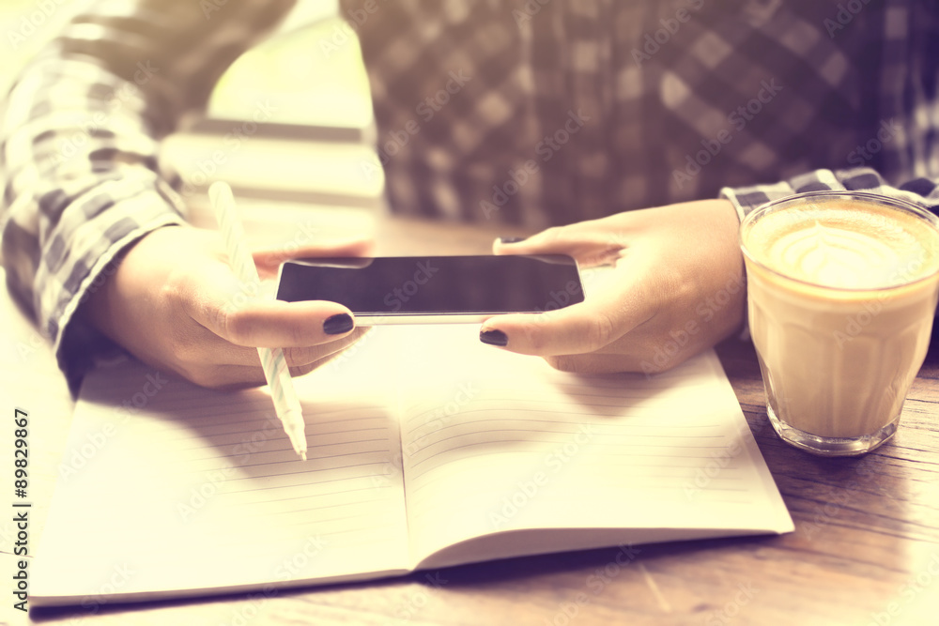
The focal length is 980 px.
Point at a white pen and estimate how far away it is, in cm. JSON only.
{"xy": [267, 356], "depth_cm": 41.7}
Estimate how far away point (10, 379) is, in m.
0.467
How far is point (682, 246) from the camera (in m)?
0.460
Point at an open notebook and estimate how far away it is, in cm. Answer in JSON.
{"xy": [391, 472], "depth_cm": 40.6}
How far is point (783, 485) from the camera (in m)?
0.390
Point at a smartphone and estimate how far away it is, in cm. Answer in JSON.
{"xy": [435, 285], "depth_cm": 43.8}
